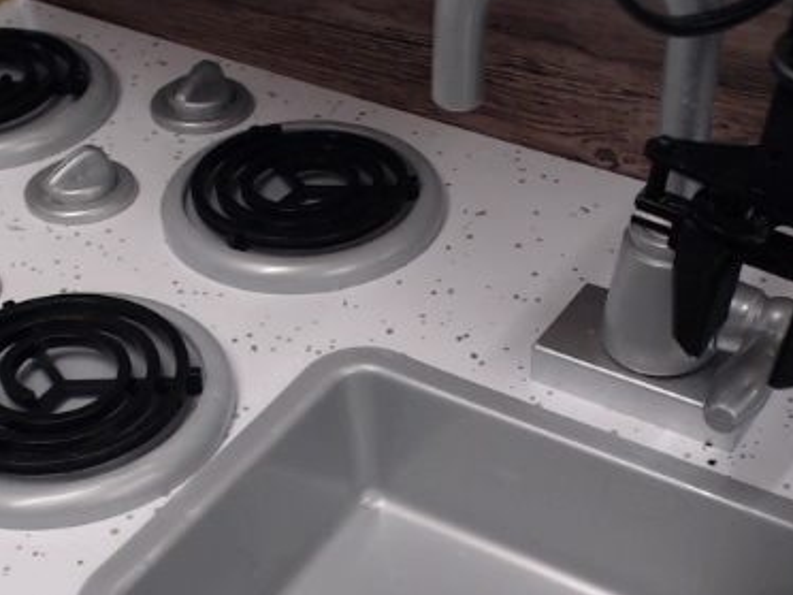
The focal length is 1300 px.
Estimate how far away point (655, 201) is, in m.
0.428
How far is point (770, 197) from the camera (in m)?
0.399
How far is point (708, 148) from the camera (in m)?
0.419
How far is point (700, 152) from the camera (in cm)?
41.7
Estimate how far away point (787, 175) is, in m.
0.392
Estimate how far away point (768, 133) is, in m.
0.386
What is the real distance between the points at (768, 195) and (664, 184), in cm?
4.0
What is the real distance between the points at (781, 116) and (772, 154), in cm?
1.3
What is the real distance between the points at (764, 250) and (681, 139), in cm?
4.5
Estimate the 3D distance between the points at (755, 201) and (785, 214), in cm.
1.1
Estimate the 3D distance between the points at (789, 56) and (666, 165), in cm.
6.0
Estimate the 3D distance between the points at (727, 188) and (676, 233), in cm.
2.9
